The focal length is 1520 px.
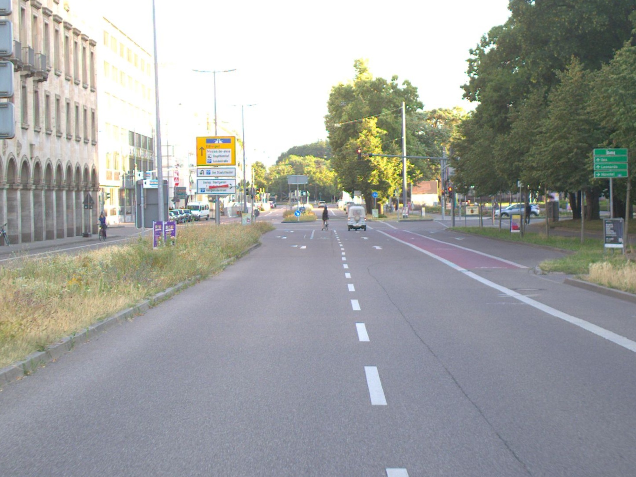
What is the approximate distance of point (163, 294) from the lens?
80.8 ft

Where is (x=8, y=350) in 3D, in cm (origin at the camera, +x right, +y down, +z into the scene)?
(-303, 109, 1479)

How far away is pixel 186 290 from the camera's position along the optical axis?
27.7 meters

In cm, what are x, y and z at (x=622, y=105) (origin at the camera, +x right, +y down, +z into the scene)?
(1043, -452, 5212)

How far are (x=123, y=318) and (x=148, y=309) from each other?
2.08 m

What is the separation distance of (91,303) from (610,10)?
179 feet

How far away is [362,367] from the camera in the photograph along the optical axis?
15272 mm

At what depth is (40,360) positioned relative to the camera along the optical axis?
1453 cm

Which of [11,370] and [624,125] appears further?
[624,125]

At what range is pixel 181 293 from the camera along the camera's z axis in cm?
2665

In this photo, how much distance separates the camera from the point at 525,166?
263ft

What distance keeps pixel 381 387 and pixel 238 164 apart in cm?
6302

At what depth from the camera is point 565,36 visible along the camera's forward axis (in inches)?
2859

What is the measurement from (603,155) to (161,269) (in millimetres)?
28220

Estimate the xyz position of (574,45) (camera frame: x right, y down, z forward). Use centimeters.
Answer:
(1224, -917, 7266)

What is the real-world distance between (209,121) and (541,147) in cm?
1669

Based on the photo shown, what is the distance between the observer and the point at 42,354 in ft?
48.8

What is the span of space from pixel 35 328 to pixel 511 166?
6466 cm

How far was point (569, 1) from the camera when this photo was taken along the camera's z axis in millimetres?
74764
